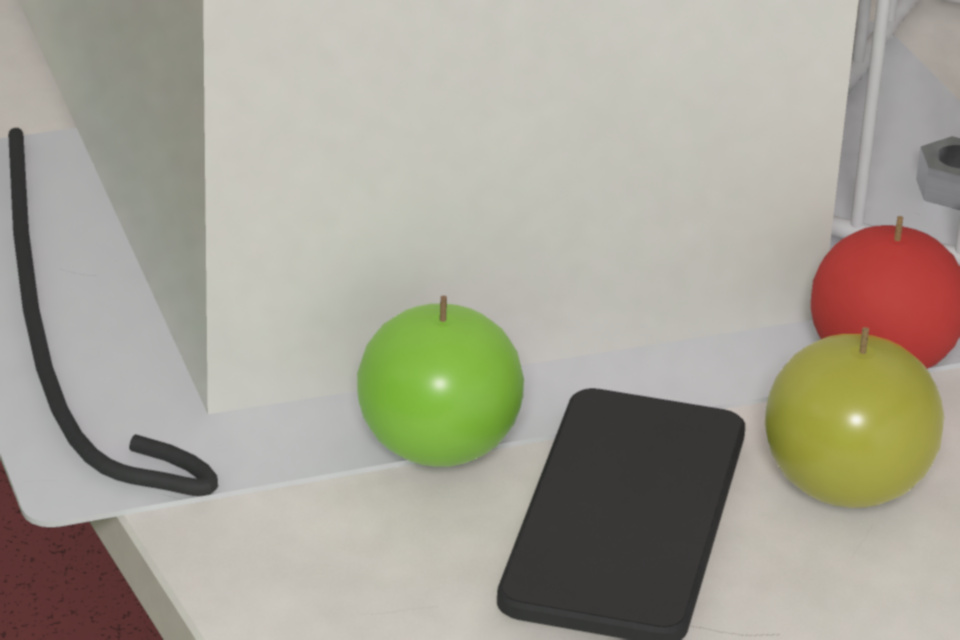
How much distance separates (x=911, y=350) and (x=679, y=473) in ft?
0.373

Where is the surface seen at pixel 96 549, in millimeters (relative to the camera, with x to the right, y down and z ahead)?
(-309, 185, 2512)

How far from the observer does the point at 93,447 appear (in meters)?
1.178

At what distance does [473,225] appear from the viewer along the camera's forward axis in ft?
3.950

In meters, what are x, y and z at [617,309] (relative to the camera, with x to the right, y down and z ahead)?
(0.055, -0.004, 1.249)

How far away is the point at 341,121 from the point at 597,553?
0.186 metres

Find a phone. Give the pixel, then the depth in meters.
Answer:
(623, 517), 1.150 meters

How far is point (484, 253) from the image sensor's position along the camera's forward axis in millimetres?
1213

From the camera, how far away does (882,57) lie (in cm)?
128.6

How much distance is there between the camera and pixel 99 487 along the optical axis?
1168mm

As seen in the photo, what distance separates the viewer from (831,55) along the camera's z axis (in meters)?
1.216

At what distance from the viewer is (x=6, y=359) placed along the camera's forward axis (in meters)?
1.237

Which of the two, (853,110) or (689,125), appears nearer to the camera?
(689,125)

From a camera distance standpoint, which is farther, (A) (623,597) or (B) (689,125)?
(B) (689,125)

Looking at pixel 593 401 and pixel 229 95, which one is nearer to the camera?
pixel 229 95

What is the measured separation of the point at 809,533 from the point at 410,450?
0.152 metres

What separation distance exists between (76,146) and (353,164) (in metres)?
0.248

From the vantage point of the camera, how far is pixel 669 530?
1145mm
